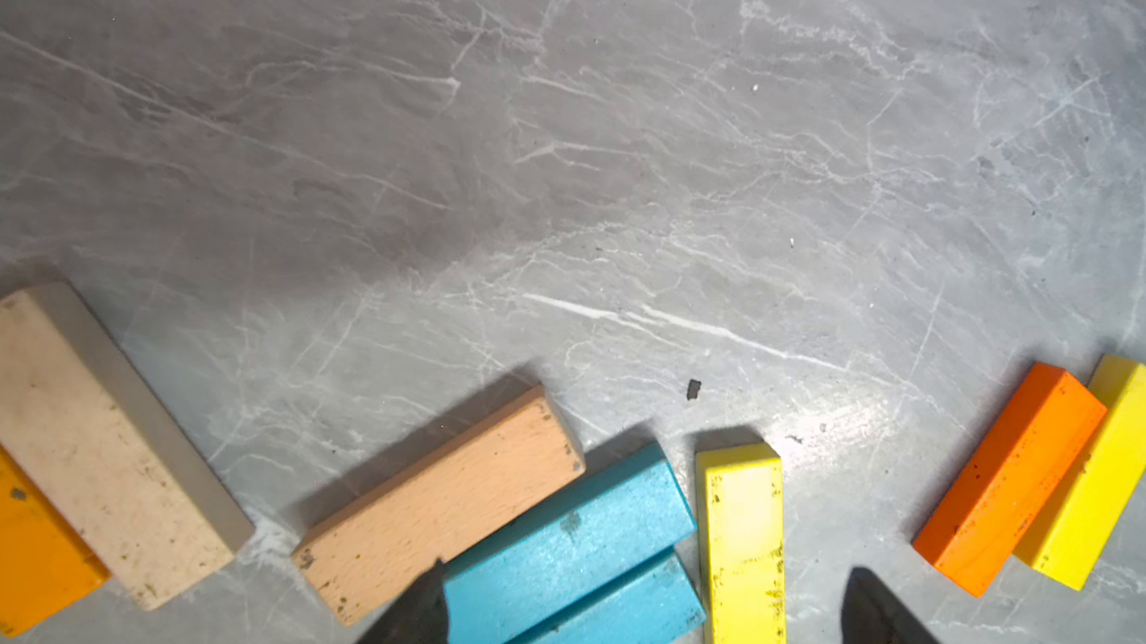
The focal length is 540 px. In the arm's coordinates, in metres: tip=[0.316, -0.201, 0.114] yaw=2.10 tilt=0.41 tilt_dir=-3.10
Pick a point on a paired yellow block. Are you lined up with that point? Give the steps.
Paired yellow block: pixel (19, 578)
Going straight down, the gripper lands at: (595, 412)
Error right in the picture ≈ -0.164 m
Error up in the picture ≈ -0.030 m
Picture right, in the arm's axes = (cos(yaw), sin(yaw)) = (cos(2.10), sin(2.10)) = (-0.505, 0.863)
Picture up, in the arm's axes = (-sin(yaw), cos(yaw)) = (-0.863, -0.505)
Move = error right × picture right + error up × picture up = -0.164 × (-0.505, 0.863) + (-0.030) × (-0.863, -0.505) = (0.109, -0.126) m
Goal = tip + move = (0.316, -0.201) + (0.109, -0.126) = (0.425, -0.327) m
Length of the move = √(0.109² + (-0.126)²) = 0.167 m
Lined up (within 0.02 m)? 0.167 ≥ 0.02, so no
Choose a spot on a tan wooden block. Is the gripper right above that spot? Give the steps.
Tan wooden block: pixel (35, 367)
Going straight down, the gripper lands at: (595, 412)
Error right in the picture ≈ -0.152 m
Error up in the picture ≈ 0.027 m
Picture right, in the arm's axes = (cos(yaw), sin(yaw)) = (cos(2.10), sin(2.10)) = (-0.505, 0.863)
Picture up, in the arm's axes = (-sin(yaw), cos(yaw)) = (-0.863, -0.505)
Move = error right × picture right + error up × picture up = -0.152 × (-0.505, 0.863) + 0.027 × (-0.863, -0.505) = (0.053, -0.145) m
Goal = tip + move = (0.316, -0.201) + (0.053, -0.145) = (0.369, -0.346) m
Length of the move = √(0.053² + (-0.145)²) = 0.154 m
Lined up (within 0.02 m)? 0.154 ≥ 0.02, so no
